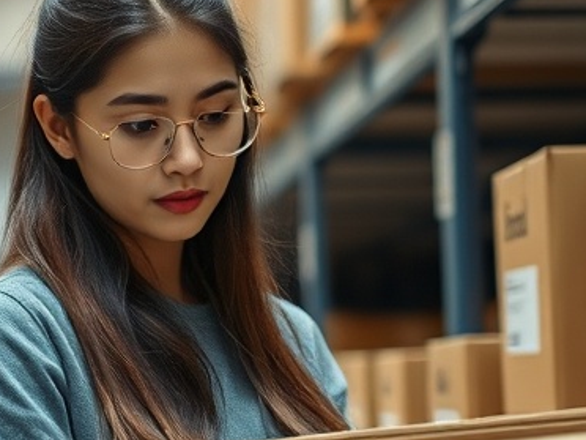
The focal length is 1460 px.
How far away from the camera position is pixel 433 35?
325cm

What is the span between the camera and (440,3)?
125 inches

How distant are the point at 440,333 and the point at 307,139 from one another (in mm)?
1453

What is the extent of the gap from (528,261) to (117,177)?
2.49 feet

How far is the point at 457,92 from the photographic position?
312 centimetres

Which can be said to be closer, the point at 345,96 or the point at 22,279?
the point at 22,279

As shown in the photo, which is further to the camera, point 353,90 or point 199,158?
point 353,90

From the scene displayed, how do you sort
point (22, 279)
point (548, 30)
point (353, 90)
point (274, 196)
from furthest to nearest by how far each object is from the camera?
point (274, 196) → point (353, 90) → point (548, 30) → point (22, 279)

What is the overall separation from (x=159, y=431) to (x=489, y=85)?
2758 millimetres

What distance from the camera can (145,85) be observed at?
172 centimetres

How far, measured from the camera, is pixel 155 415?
5.39 ft

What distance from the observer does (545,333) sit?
7.05ft

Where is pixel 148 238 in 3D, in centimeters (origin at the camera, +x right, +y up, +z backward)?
(-18, -2, -186)

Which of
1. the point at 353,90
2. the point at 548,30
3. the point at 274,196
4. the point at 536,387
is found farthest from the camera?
the point at 274,196

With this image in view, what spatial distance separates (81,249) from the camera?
176cm

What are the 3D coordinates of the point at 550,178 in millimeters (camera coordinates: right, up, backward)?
(376, 60, -2128)

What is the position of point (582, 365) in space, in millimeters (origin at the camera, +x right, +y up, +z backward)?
(419, -210, -2111)

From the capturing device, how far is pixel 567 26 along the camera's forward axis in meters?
3.45

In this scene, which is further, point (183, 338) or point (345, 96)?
point (345, 96)

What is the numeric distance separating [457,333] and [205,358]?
4.89ft

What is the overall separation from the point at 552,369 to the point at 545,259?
0.16 m

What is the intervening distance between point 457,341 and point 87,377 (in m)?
1.27

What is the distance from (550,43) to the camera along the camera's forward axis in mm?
3640
